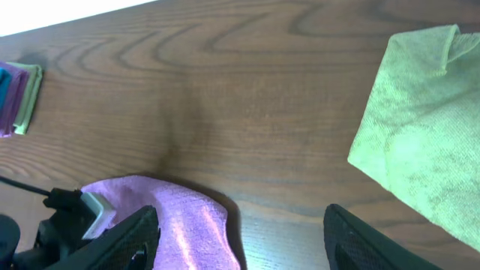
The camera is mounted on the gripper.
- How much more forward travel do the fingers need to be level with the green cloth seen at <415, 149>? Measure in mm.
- It's 130 millimeters.
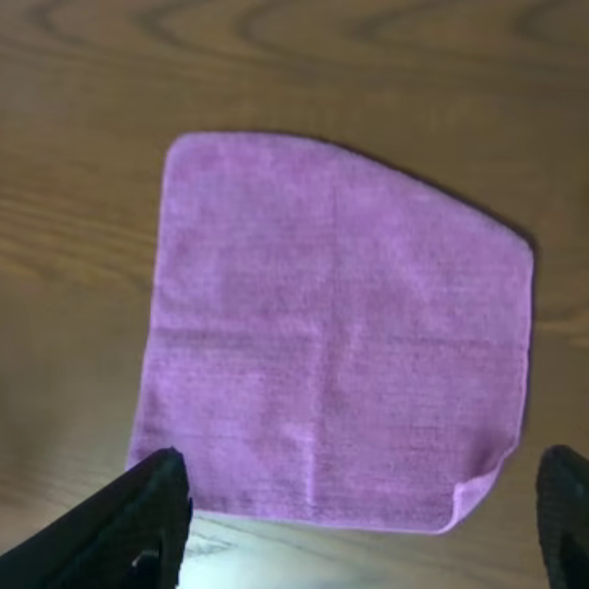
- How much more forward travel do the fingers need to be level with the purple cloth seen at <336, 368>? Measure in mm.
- It's 266 millimeters.
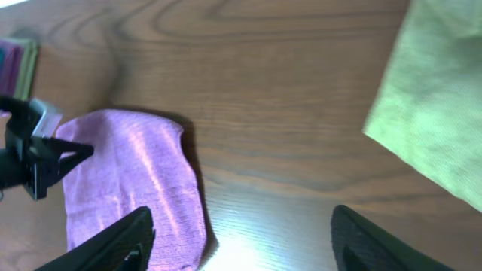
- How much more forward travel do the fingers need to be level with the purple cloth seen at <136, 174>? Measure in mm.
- It's 249 millimeters.
